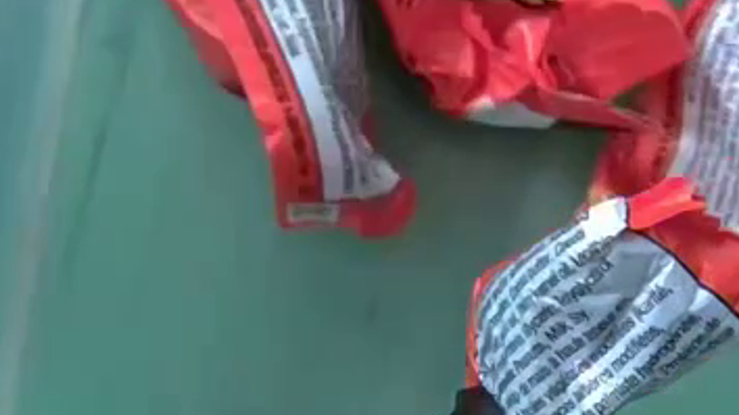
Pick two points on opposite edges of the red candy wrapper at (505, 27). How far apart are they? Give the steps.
Actual size ~ 4.4 cm
Opposite edges: (391, 27), (679, 27)
Size in the image = 679 - 391 = 288 px
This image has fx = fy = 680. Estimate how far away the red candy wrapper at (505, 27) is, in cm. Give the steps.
Depth = focal length * actual size / size in the image = 680 * 4.4 / 288 = 10.4 cm
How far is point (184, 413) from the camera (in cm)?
13.1
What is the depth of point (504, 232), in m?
0.134
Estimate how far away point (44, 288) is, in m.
0.125
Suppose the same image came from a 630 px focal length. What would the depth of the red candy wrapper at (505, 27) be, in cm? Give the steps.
Depth = focal length * actual size / size in the image = 630 * 4.4 / 288 = 9.6 cm
